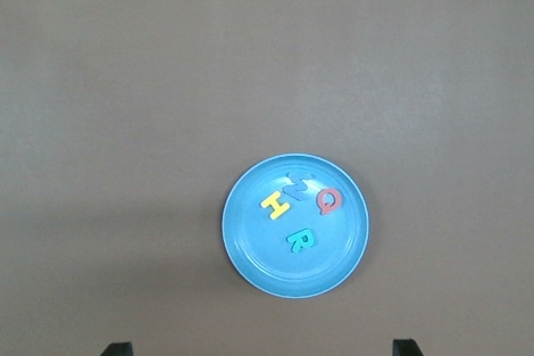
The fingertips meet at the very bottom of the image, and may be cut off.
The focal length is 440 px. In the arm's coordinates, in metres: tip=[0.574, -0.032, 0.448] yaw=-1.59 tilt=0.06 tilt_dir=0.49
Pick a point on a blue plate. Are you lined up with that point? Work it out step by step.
Blue plate: pixel (294, 215)
Going straight down, the gripper lands at: (291, 207)
Offset right in the picture ~ 0.004 m
Offset up in the picture ~ -0.012 m
Picture right, in the arm's axes = (cos(yaw), sin(yaw)) = (cos(-1.59), sin(-1.59)) = (-0.019, -1.000)
Picture up, in the arm's axes = (-sin(yaw), cos(yaw)) = (1.000, -0.019)
Move = offset right * picture right + offset up * picture up = 0.004 * (-0.019, -1.000) + (-0.012) * (1.000, -0.019) = (-0.012, -0.004) m
Target = tip + move = (0.574, -0.032) + (-0.012, -0.004) = (0.562, -0.036) m
Length of the move = sqrt((-0.012)**2 + (-0.004)**2) = 0.013 m
Lined up (within 0.02 m)? 0.013 < 0.02, so yes
